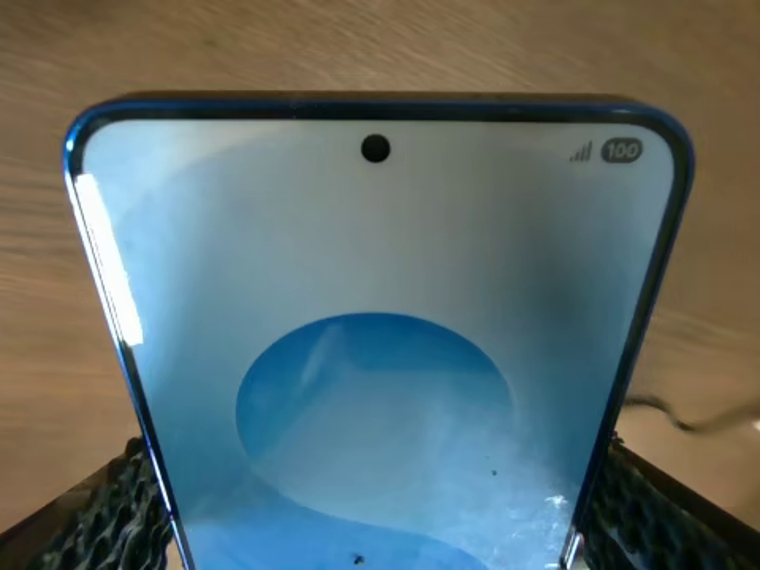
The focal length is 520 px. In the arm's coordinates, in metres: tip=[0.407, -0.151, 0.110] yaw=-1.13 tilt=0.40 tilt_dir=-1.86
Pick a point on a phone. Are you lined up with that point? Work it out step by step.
Phone: pixel (377, 258)
Spot straight below the gripper: (375, 467)
Gap right in the picture: about 0.002 m
Gap up in the picture: about 0.048 m
Picture right, in the arm's axes = (cos(yaw), sin(yaw)) = (cos(-1.13), sin(-1.13)) = (0.427, -0.904)
Picture up, in the arm's axes = (-sin(yaw), cos(yaw)) = (0.904, 0.427)
Move = gap right * picture right + gap up * picture up = 0.002 * (0.427, -0.904) + 0.048 * (0.904, 0.427) = (0.044, 0.019) m
New position = tip + move = (0.407, -0.151) + (0.044, 0.019) = (0.451, -0.132) m
Length of the move = sqrt(0.044^2 + 0.019^2) = 0.048 m
Lined up (within 0.02 m)? 0.048 >= 0.02, so no
